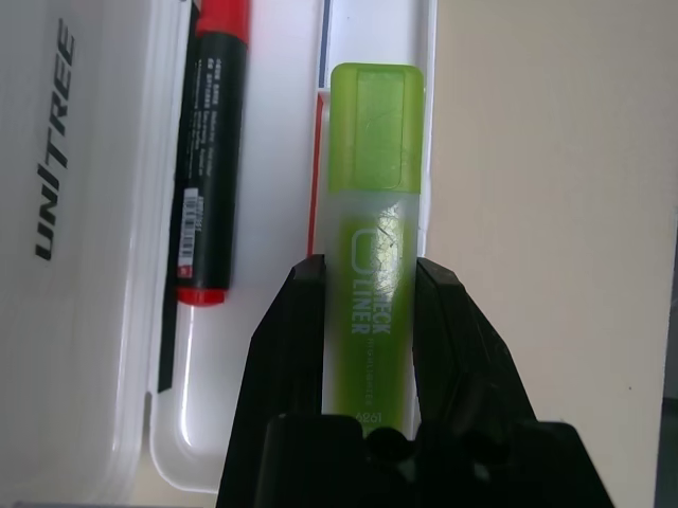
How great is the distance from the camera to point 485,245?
145 mm

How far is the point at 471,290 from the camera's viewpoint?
0.144m

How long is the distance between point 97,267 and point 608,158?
16.3cm

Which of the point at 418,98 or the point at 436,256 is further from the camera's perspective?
the point at 436,256

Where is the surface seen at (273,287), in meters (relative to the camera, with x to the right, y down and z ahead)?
(-0.023, 0.011, 0.148)

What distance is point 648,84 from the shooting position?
0.142 metres

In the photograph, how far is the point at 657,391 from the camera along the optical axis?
0.441 ft

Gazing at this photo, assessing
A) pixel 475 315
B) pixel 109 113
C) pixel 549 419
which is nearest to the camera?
pixel 475 315

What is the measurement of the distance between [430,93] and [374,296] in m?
0.082

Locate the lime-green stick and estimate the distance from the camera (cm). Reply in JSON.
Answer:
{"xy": [373, 212], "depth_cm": 10.7}

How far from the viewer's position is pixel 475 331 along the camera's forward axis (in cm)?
8.7

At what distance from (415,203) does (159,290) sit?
0.293ft

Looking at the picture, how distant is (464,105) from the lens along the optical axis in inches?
5.87

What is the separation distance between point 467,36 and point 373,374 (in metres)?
0.124

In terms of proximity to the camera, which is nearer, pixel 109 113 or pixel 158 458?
pixel 109 113

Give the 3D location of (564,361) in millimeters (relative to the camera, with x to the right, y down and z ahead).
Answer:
(76, 36, 139)

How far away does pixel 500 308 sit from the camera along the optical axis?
0.467ft

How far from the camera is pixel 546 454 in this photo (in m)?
0.060
